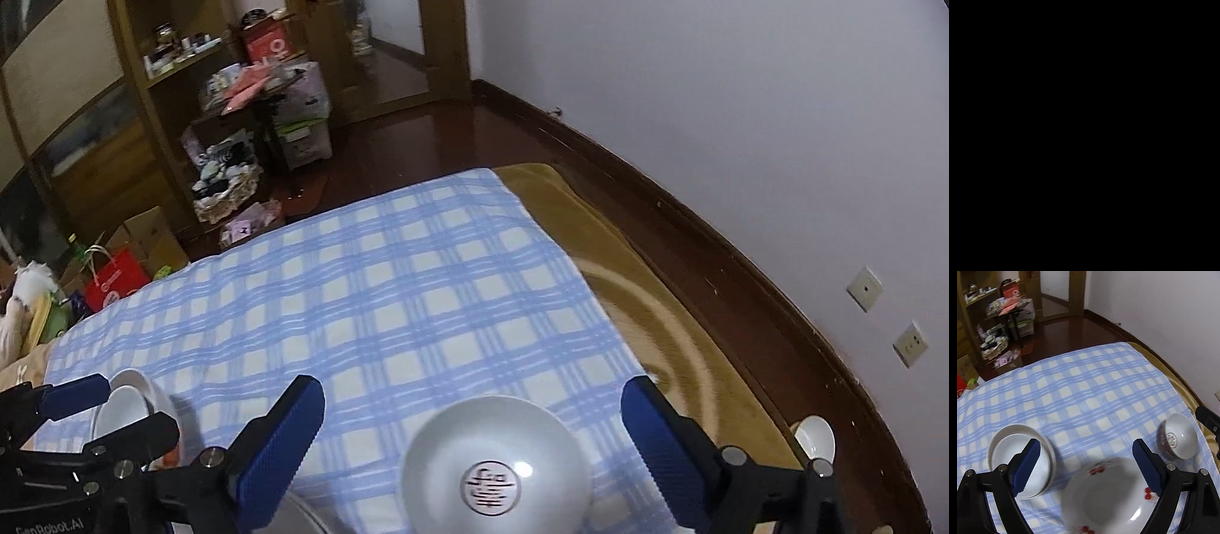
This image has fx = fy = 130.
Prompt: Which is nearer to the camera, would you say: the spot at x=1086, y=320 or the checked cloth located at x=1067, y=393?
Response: checked cloth located at x=1067, y=393

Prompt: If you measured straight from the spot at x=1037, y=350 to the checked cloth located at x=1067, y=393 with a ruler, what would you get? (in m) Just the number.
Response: 1.053

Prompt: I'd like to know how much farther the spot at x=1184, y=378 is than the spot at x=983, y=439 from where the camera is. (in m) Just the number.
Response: 0.696

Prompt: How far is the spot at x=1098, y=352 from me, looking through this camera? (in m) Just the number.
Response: 0.422

